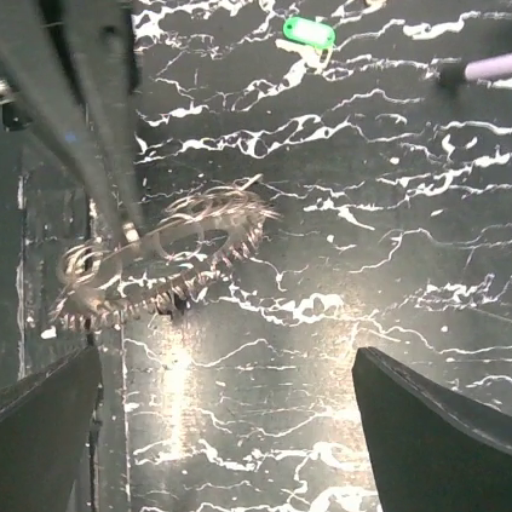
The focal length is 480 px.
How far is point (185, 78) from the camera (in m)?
0.452
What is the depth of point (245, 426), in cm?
42.6
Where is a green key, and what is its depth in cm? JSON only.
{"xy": [317, 35], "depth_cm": 43.7}
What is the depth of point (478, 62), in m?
0.387
